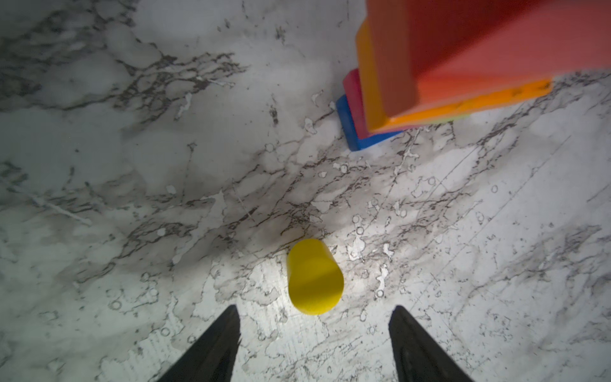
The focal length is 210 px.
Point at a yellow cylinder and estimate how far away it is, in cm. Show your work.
Pixel: (312, 269)
Endpoints: (288, 278), (342, 275)
Size in the image = sqrt((342 - 288)^2 + (278 - 275)^2) = 54 px
Real size: about 2.8 cm
Distance from the camera = focal length * real size / size in the image = 210 * 2.8 / 54 = 10.9 cm
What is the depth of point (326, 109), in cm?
13.0
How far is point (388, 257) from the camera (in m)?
0.150
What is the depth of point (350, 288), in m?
0.149
